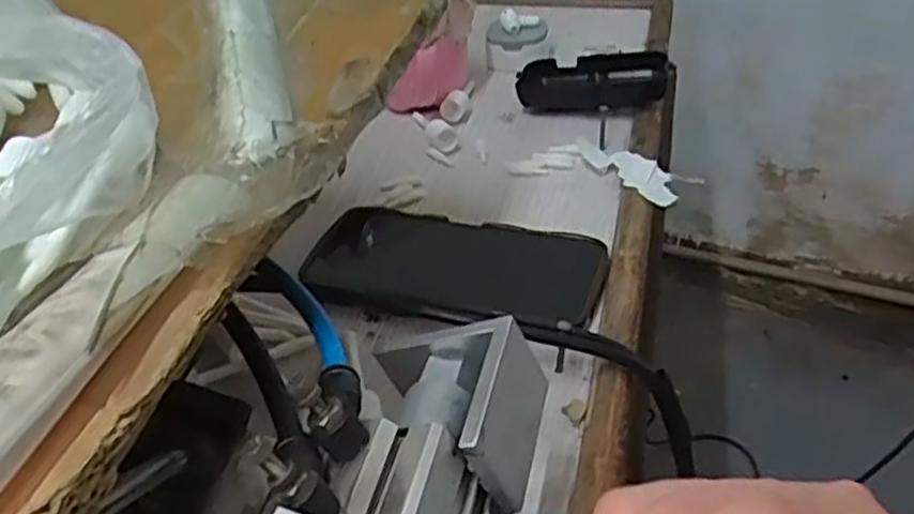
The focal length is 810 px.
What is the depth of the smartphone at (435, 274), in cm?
47.1
